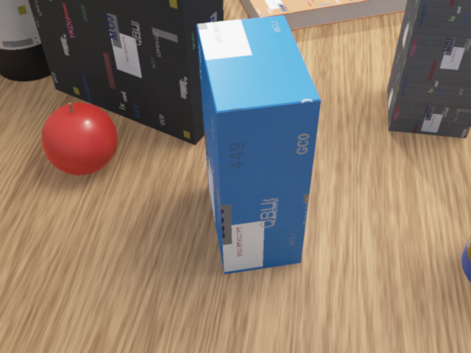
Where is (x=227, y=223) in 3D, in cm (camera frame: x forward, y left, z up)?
(38.2, 0.5, -3.2)

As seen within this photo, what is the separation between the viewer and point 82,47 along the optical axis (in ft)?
1.690

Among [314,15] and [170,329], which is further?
[314,15]

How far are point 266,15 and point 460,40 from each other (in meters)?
0.245

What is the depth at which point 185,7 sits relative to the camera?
424 millimetres

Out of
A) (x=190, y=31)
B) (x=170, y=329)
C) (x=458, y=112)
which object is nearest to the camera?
(x=170, y=329)

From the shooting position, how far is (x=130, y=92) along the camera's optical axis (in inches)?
20.55

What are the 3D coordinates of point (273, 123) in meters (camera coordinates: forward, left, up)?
(0.323, -0.022, 0.031)

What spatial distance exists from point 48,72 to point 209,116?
1.003ft

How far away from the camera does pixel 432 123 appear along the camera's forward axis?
52.0 cm

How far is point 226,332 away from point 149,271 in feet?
0.258

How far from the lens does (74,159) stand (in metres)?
0.464

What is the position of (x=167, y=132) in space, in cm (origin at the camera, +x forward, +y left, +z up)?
(53.3, 6.5, 4.2)

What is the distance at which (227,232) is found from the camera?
38.9 cm

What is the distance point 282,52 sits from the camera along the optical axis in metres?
0.348

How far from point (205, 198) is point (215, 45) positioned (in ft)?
0.530

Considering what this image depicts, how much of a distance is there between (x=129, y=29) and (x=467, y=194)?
318mm

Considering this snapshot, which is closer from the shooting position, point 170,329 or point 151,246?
point 170,329

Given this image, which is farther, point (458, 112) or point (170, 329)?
point (458, 112)

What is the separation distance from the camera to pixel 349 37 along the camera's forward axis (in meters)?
0.645

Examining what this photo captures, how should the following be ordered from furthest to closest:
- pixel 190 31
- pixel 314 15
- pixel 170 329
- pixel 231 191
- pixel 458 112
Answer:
pixel 314 15 → pixel 458 112 → pixel 190 31 → pixel 170 329 → pixel 231 191

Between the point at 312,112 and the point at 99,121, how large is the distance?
0.712 feet

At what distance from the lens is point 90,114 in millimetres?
470
